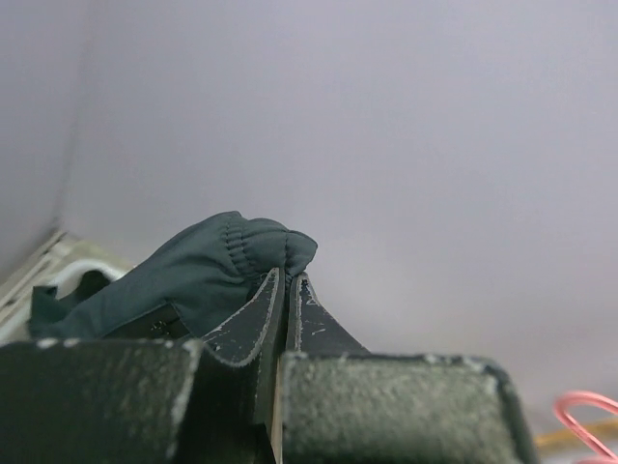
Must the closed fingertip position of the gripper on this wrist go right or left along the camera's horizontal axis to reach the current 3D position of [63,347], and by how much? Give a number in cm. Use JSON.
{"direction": "left", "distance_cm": 1.6}

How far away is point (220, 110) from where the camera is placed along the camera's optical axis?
483 millimetres

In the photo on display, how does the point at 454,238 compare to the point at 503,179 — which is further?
the point at 454,238

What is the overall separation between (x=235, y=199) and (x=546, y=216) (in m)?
0.44

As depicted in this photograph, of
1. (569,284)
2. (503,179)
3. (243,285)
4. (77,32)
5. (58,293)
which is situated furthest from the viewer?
(569,284)

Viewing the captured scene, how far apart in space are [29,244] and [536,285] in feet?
2.67

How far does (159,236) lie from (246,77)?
1.098 ft

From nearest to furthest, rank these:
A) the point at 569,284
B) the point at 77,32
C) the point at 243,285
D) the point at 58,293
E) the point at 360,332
the point at 243,285
the point at 77,32
the point at 58,293
the point at 569,284
the point at 360,332

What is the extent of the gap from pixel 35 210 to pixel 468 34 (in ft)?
2.06

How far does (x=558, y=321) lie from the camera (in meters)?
0.62

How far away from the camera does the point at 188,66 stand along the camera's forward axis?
451mm

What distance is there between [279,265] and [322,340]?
0.238ft

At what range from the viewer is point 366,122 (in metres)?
0.46

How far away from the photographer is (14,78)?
1.194ft

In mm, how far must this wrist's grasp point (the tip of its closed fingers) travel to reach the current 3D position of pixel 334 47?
349

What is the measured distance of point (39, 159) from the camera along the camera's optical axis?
49.0 centimetres

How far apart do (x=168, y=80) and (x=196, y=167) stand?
0.12m

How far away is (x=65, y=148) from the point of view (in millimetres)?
543

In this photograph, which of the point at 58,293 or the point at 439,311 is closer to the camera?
the point at 58,293

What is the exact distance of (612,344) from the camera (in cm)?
63.7

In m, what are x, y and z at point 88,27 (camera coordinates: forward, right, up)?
(0.427, -0.251, 0.237)

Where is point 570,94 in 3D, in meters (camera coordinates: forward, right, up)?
(0.405, 0.284, 0.152)

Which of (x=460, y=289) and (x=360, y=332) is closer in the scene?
(x=460, y=289)

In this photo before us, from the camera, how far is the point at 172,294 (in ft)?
0.53

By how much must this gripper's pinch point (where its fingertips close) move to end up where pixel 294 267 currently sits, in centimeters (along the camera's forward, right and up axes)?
(-0.4, 0.1, 0.5)

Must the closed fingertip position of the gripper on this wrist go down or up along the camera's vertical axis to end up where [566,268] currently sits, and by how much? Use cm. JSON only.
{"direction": "down", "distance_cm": 3.2}

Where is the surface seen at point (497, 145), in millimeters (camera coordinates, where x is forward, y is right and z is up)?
(455, 231, 108)
